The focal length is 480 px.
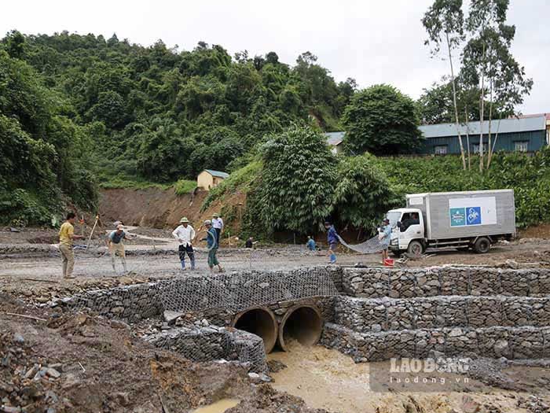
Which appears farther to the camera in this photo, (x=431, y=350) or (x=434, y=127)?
(x=434, y=127)

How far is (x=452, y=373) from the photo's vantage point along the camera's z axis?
44.1ft

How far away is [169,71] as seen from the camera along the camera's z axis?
63.1 m

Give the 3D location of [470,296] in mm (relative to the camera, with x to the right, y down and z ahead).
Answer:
(6125, 2844, 15407)

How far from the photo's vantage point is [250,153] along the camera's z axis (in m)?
44.7

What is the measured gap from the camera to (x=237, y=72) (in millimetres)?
53141

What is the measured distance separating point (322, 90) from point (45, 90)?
158 ft

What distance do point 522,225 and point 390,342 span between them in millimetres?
16576

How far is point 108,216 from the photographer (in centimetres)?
4591

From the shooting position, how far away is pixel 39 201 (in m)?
25.2

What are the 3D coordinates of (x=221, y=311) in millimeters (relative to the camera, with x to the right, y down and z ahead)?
(-1454, 2816, 12866)

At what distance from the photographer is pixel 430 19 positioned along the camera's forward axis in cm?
3074

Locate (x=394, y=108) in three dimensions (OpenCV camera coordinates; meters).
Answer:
(8.89, -7.25, 36.51)

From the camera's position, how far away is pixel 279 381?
40.4ft

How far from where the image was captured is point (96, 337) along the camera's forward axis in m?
8.20

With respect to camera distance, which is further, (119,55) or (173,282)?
(119,55)

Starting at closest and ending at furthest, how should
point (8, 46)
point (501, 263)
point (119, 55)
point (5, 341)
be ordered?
point (5, 341)
point (501, 263)
point (8, 46)
point (119, 55)

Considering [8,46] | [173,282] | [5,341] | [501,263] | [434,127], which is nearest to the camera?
[5,341]

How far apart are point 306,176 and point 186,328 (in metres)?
15.4

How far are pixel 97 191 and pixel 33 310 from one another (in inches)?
1117

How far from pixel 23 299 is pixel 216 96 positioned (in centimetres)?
4752

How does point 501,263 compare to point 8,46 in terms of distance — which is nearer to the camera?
point 501,263

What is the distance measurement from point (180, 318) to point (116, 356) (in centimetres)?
342
